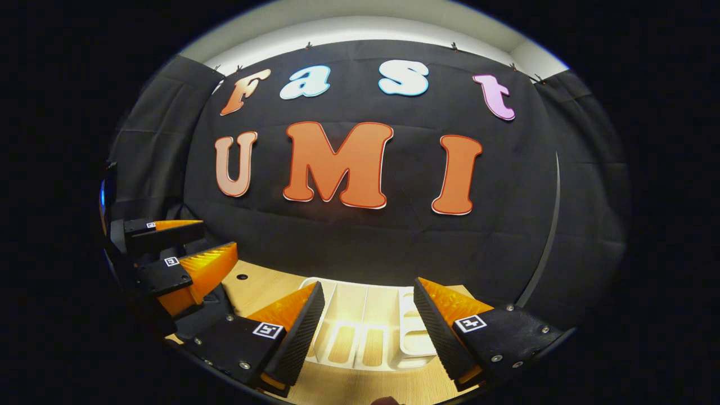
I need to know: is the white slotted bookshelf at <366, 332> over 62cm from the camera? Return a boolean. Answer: false
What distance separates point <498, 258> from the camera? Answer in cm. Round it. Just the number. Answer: 56
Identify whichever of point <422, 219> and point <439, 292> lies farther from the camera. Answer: point <422, 219>
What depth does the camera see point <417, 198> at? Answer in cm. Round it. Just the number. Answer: 55
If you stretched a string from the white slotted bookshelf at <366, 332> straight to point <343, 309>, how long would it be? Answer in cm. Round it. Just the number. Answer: 11
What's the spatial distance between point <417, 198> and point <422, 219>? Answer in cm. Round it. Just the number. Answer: 8
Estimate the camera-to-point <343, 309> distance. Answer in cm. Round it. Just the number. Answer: 42
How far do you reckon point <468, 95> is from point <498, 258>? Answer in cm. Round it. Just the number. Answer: 73
